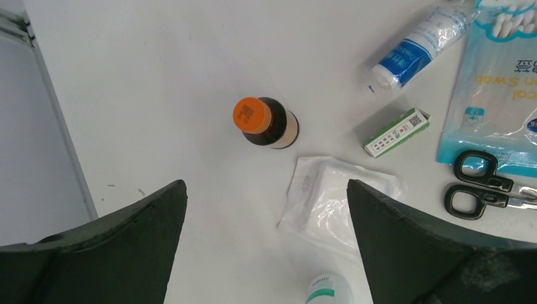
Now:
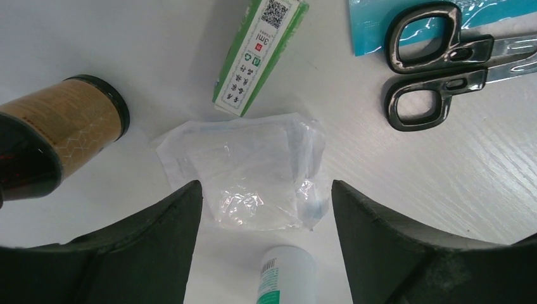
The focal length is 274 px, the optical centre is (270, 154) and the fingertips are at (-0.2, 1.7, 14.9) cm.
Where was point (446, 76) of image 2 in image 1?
[485, 192]
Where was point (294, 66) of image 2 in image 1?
[402, 154]
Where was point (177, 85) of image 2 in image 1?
[334, 136]
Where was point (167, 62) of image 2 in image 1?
[336, 123]
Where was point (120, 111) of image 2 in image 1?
[297, 132]
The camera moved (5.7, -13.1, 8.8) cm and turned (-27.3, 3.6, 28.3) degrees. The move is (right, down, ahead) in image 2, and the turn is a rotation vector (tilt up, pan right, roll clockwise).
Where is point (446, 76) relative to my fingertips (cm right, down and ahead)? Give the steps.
Match in image 1: (485, 192)
Lens distortion: small
Corrected for the turn = (485, 192) rotated by (27.3, -3.6, -28.3) degrees = (445, -53)
Parallax in y = -53 − 76 = -129 px
Pixels from centre = -53 − 154 = -207 px
Depth = (focal length × move down − pixels from centre × move ahead) / parallax = (274 × (-13.1) − (-207) × 8.8) / (-129) = (-3589.4 − (-1821.6)) / (-129) = -1767.8 / (-129) = 13.7 cm
Right of the camera = (x − centre x) × depth / focal length = (446 − 270) × 13.7 / 274 = 8.8 cm
Down from the camera = (y − centre y) × depth / focal length = (76 − 154) × 13.7 / 274 = -3.9 cm
From the fingertips = (right, down, depth) − fingertips = (8.8, -3.9, 13.7) − (-0.2, 1.7, 14.9) = (9.0, -5.6, -1.2) cm
Between the fingers? no
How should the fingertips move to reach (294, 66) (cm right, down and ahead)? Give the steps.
Match in image 1: (402, 154)
Lens distortion: small
Corrected for the turn = (402, 154) rotated by (27.3, -3.6, -28.3) degrees = (350, -53)
Parallax in y = -53 − 66 = -119 px
Pixels from centre = -53 − 154 = -207 px
Depth = (focal length × move down − pixels from centre × move ahead) / parallax = (274 × (-13.1) − (-207) × 8.8) / (-119) = (-3589.4 − (-1821.6)) / (-119) = -1767.8 / (-119) = 14.9 cm
Right of the camera = (x − centre x) × depth / focal length = (294 − 270) × 14.9 / 274 = 1.3 cm
Down from the camera = (y − centre y) × depth / focal length = (66 − 154) × 14.9 / 274 = -4.8 cm
From the fingertips = (right, down, depth) − fingertips = (1.3, -4.8, 14.9) − (-0.2, 1.7, 14.9) = (1.5, -6.5, 0.0) cm
Between the fingers? no
